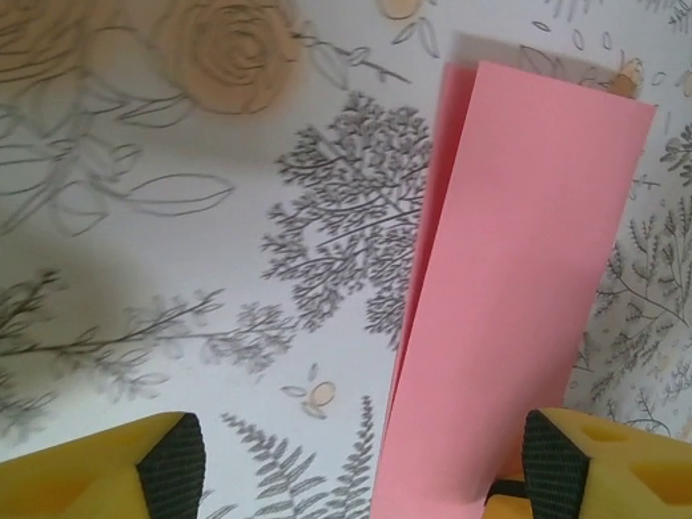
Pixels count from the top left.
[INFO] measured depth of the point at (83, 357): 10.3cm
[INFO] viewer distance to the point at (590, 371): 22.9cm
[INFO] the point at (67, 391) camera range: 10.3cm
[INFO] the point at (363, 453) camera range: 15.9cm
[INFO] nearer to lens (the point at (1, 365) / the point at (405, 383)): the point at (1, 365)
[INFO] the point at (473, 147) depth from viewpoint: 14.1cm
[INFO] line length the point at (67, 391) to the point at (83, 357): 0.8cm
